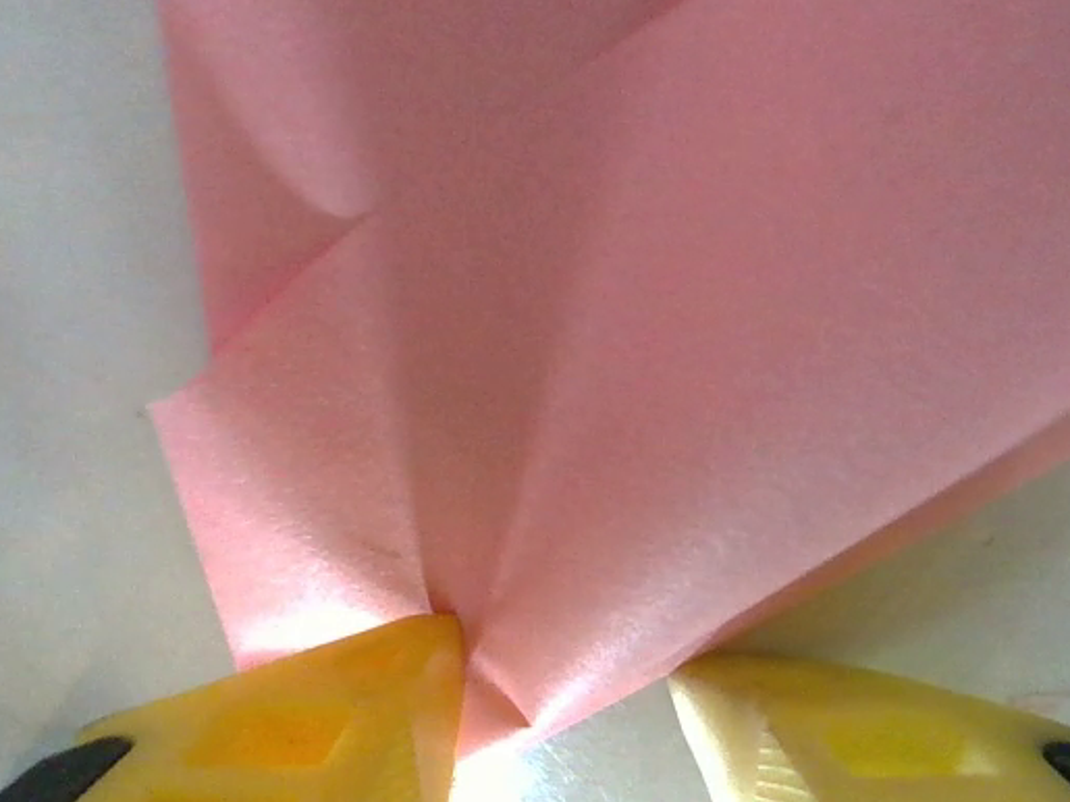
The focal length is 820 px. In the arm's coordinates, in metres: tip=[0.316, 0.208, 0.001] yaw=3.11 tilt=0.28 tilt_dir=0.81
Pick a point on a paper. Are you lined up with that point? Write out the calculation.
Paper: at (684, 225)
Spot straight below the gripper: (593, 653)
Offset right in the image ≈ 0.006 m
Offset up in the image ≈ 0.058 m
Image right, in the arm's axes = (cos(yaw), sin(yaw)) = (cos(3.11), sin(3.11)) = (-1.000, 0.032)
Image up, in the arm's axes = (-sin(yaw), cos(yaw)) = (-0.032, -1.000)
Move = offset right · image right + offset up · image up = 0.006 · (-1.000, 0.032) + 0.058 · (-0.032, -1.000) = (-0.008, -0.058) m
Goal = tip + move = (0.316, 0.208) + (-0.008, -0.058) = (0.308, 0.150) m
Distance to move = √((-0.008)² + (-0.058)²) = 0.059 m
Lined up (within 0.02 m)? 0.059 ≥ 0.02, so no
